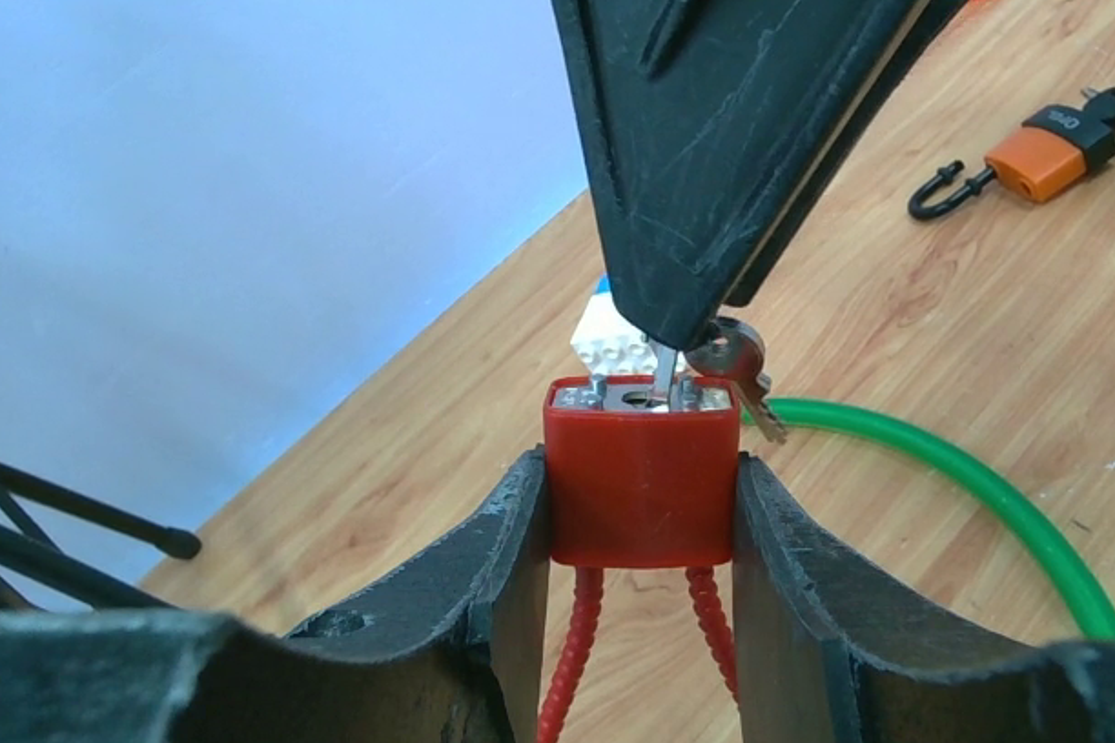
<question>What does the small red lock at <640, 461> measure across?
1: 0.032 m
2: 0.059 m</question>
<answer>1</answer>
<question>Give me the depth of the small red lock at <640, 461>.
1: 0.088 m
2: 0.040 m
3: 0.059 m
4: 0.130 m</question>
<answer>4</answer>
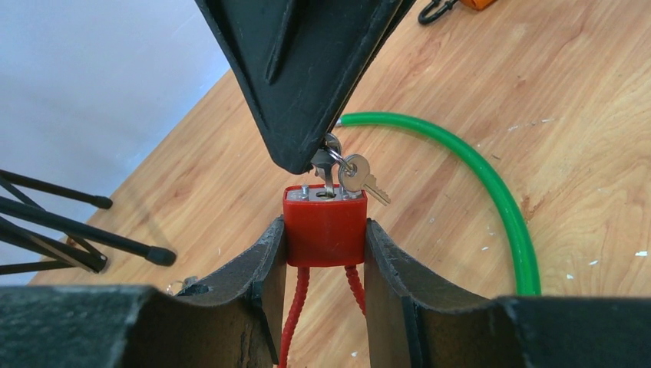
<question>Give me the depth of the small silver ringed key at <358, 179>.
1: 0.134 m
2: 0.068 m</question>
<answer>1</answer>
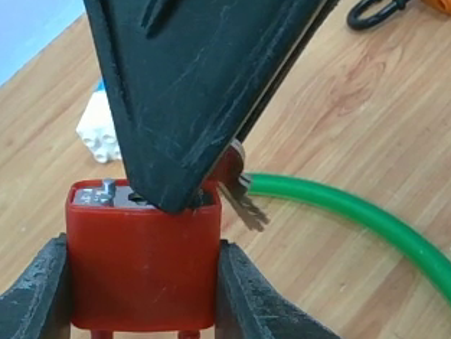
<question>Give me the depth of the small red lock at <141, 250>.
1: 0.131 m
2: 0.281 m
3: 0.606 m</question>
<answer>1</answer>
